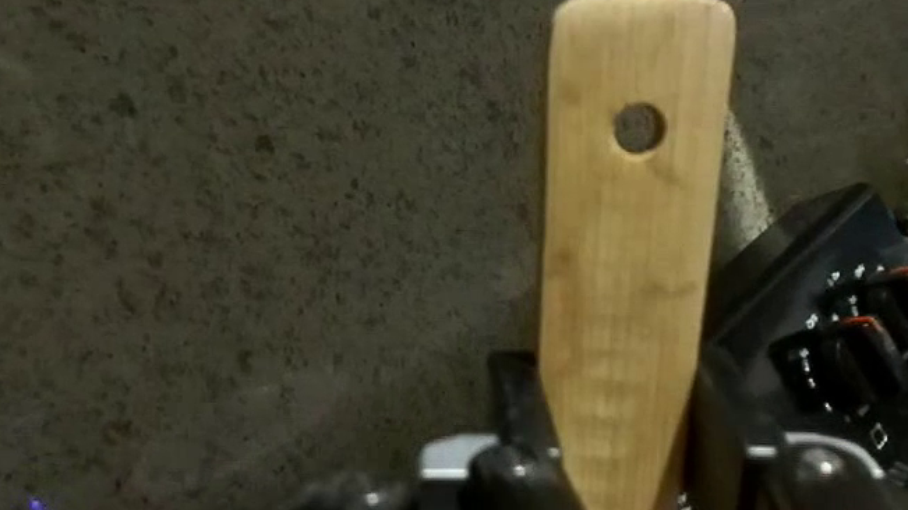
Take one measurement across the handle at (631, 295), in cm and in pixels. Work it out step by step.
Actual size ≈ 2.5 cm
Endpoints: (540, 288), (706, 301)
Apparent size = √((706 − 540)² + (301 − 288)²) = 167 px
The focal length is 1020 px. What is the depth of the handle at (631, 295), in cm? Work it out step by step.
Distance from the camera = focal length × actual size / apparent size = 1020 × 2.5 / 167 = 15.3 cm
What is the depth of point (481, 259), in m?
0.587
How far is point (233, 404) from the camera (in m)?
0.475
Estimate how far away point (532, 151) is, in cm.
61.9
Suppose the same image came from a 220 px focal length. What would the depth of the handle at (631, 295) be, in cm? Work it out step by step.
Distance from the camera = focal length × actual size / apparent size = 220 × 2.5 / 167 = 3.3 cm
